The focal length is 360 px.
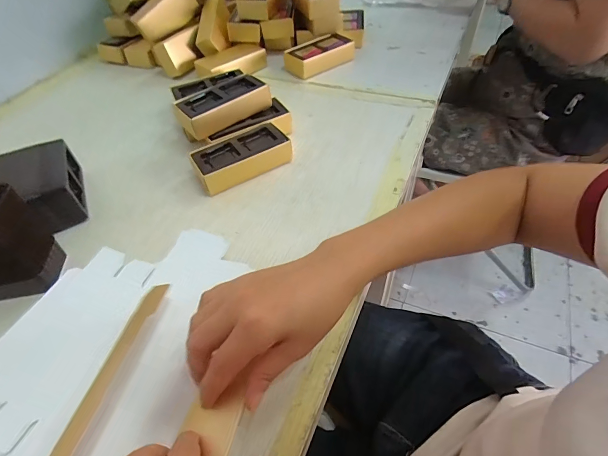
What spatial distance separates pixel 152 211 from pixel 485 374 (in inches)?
16.48

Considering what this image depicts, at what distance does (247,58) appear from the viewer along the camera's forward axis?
1.963 ft

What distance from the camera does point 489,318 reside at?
1.07 m

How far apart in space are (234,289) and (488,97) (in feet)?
2.69

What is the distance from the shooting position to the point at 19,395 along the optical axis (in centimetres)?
25.8

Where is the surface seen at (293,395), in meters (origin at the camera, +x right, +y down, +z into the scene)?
(-0.008, 0.127, 0.271)

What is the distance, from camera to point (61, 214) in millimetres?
390

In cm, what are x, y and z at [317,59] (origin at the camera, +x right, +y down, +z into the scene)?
(2.3, -27.9, 59.4)

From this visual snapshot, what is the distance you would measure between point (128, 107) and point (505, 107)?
76.2 cm

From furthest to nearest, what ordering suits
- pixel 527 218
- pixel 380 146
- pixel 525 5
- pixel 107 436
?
pixel 525 5
pixel 380 146
pixel 527 218
pixel 107 436

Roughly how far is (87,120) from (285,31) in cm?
36.7

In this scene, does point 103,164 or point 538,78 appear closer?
point 103,164

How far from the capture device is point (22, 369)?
268 millimetres

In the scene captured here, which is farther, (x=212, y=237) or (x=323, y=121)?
(x=323, y=121)

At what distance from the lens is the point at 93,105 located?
592 mm

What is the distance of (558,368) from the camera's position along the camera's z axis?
0.95 meters

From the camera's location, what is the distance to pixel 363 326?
19.99 inches

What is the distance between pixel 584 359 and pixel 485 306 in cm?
26.6

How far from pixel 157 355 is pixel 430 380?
0.31 meters

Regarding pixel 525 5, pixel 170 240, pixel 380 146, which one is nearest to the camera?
pixel 170 240

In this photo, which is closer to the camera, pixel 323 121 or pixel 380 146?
pixel 380 146

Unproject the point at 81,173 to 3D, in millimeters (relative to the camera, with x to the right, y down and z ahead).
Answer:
(-290, -71, 467)

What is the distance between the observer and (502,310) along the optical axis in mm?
1078
